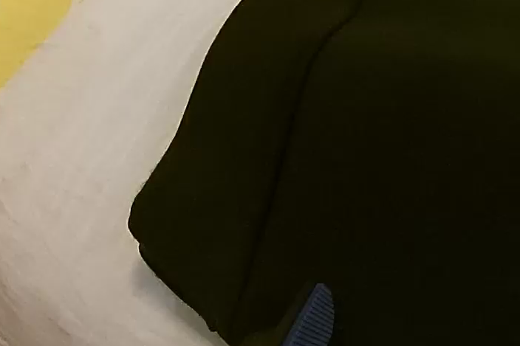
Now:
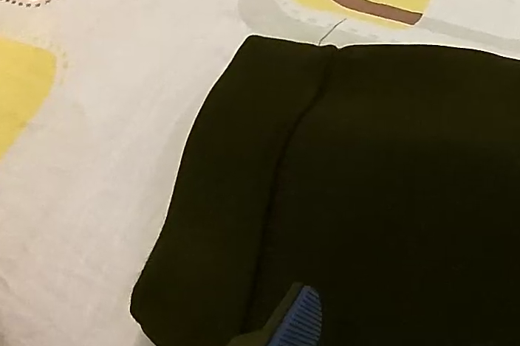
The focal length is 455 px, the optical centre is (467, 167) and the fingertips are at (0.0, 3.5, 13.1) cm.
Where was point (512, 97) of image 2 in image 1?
out of view
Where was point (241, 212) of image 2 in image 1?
[261, 123]
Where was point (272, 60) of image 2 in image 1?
out of view
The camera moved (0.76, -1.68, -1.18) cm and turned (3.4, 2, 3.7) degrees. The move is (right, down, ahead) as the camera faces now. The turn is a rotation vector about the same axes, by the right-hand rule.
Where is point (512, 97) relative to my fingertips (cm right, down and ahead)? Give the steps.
Same point in image 1: out of view, so can't triangulate
Depth ≈ 19.5 cm
Right of the camera = (x - centre x) × depth / focal length = (512 - 467) × 19.5 / 455 = 1.9 cm
Down from the camera = (y - centre y) × depth / focal length = (97 - 167) × 19.5 / 455 = -3.0 cm
From the fingertips = (right, down, depth) - fingertips = (1.9, -3.0, 19.5) - (0.0, 3.5, 13.1) = (1.9, -6.5, 6.4) cm
Between the fingers? no
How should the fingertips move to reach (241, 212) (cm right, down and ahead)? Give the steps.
Same point in image 1: (261, 123)
Lens distortion: too large to triangulate
Depth ≈ 13.9 cm
Right of the camera ≈ -7.6 cm
Down from the camera ≈ 1.5 cm
From the fingertips = (right, down, depth) - fingertips = (-7.6, 1.5, 13.9) - (0.0, 3.5, 13.1) = (-7.6, -2.0, 0.8) cm
Between the fingers? no
